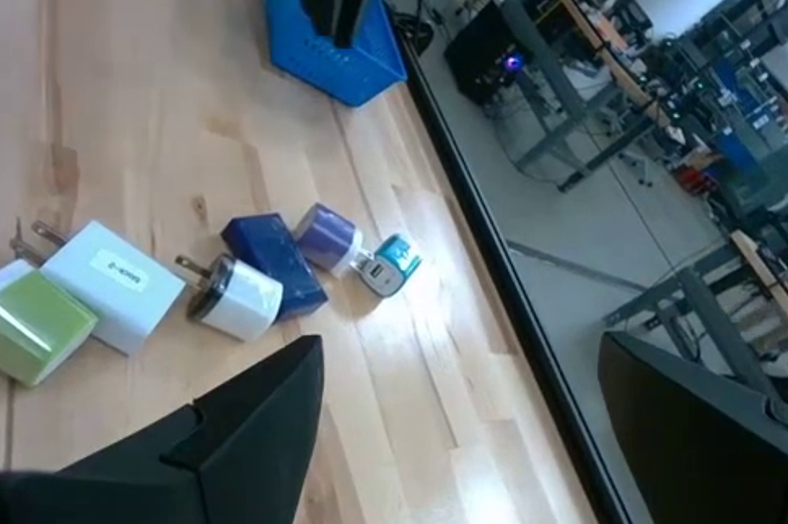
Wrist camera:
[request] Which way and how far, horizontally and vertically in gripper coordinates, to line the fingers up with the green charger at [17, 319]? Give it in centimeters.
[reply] left by 15.0 cm; down by 2.2 cm
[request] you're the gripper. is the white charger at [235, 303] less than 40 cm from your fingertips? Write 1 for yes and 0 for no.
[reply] 1
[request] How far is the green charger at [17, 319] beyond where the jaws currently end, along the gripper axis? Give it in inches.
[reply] approx. 2.6 in
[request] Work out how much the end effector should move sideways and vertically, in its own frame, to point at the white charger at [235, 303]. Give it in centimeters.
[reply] left by 9.9 cm; down by 4.4 cm
